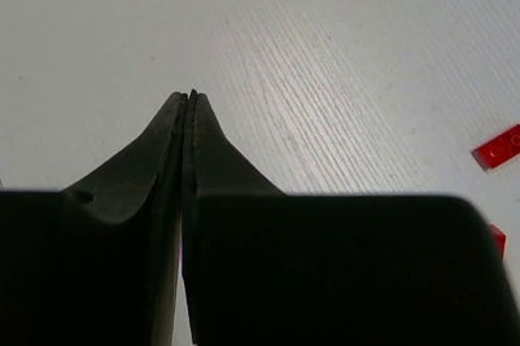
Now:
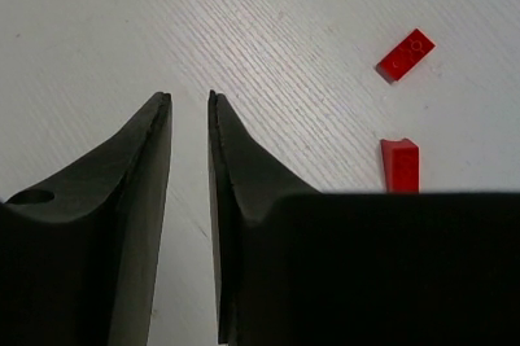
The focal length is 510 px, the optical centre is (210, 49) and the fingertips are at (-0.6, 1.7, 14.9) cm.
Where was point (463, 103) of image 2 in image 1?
out of view
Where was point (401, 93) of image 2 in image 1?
[494, 182]
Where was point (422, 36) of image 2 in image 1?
out of view
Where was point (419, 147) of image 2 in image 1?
[506, 236]
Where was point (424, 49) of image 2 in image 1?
out of view
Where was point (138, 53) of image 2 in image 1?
[254, 94]
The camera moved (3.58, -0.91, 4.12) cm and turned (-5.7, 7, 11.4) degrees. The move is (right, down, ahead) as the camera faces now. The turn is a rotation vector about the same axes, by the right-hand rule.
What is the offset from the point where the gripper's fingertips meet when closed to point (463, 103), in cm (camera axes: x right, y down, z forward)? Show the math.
Same point in image 1: out of view, so can't triangulate
Depth ≈ 31.8 cm
Right of the camera = (x − centre x) × depth ÷ focal length = (463 − 210) × 31.8 ÷ 510 = 15.8 cm
Down from the camera = (y − centre y) × depth ÷ focal length = (103 − 49) × 31.8 ÷ 510 = 3.4 cm
From the fingertips = (right, down, depth) − fingertips = (15.8, 3.4, 31.8) − (-0.6, 1.7, 14.9) = (16.4, 1.7, 16.9) cm
If I closed now, would that point be between the fingertips? no
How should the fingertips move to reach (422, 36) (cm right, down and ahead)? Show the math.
Same point in image 1: out of view, so can't triangulate
Depth ≈ 31.3 cm
Right of the camera = (x − centre x) × depth ÷ focal length = (422 − 210) × 31.3 ÷ 510 = 13.0 cm
Down from the camera = (y − centre y) × depth ÷ focal length = (36 − 49) × 31.3 ÷ 510 = -0.8 cm
From the fingertips = (right, down, depth) − fingertips = (13.0, -0.8, 31.3) − (-0.6, 1.7, 14.9) = (13.6, -2.5, 16.4) cm
If I closed now, would that point be between the fingertips? no
